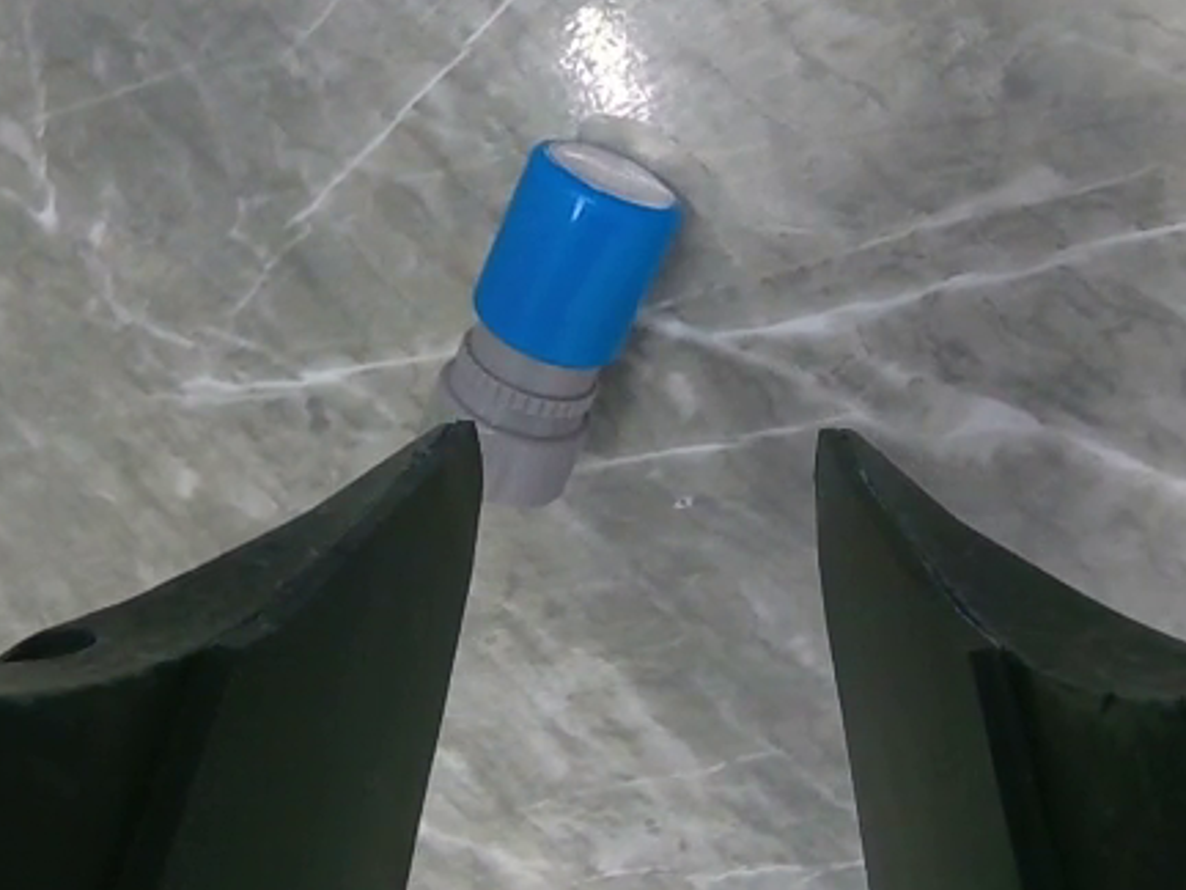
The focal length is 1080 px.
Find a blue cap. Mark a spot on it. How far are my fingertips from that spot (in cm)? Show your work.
Where the fingertips would meet: pixel (640, 449), depth: about 14.9 cm
Blue cap: pixel (588, 226), depth: about 17.1 cm
Ahead = object depth - fingertip depth = 17.1 - 14.9 = 2.2 cm
Right of the fingertips: about -0.9 cm
Down from the fingertips: about -3.3 cm
Straight-line distance = sqrt(ahead^2 + right^2 + down^2) = sqrt(2.2^2 + (-0.9)^2 + (-3.3)^2) = 4.1 cm
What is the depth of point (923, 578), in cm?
9.0
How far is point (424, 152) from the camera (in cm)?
20.1
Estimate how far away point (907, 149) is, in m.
0.182
